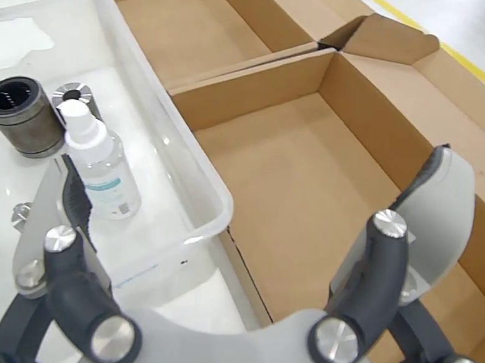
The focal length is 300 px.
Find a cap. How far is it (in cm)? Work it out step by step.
Position in the image: (89, 140)
Edge pixels: (72, 99), (97, 162)
Size in the image = √((97 - 72)² + (162 - 99)²) = 68 px
Physical size ≈ 4.5 cm
Distance from the camera = focal length · physical size / size in the image = 300 · 4.5 / 68 = 19.9 cm
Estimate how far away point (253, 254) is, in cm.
27.4
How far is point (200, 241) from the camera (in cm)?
18.9
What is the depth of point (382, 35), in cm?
38.2
